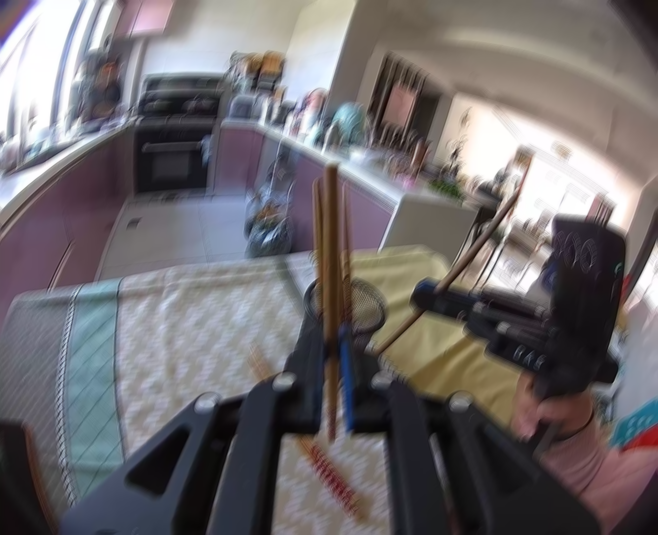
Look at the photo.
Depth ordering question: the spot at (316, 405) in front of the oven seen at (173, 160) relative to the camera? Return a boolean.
true
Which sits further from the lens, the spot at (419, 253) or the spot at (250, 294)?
The more distant is the spot at (419, 253).
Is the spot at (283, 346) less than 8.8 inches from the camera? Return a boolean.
false
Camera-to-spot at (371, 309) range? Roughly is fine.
That's 11 inches.
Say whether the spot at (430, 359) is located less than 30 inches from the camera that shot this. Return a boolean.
true
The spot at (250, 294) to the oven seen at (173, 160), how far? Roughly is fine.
My estimate is 85 inches.
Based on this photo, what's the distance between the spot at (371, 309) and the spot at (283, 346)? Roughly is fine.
My estimate is 5 inches.
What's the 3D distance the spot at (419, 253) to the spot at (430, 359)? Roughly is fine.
About 13 inches, straight-line.
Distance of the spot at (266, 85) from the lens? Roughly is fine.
Somewhere near 86 inches.
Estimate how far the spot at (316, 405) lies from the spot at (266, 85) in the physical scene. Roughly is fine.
About 119 inches.
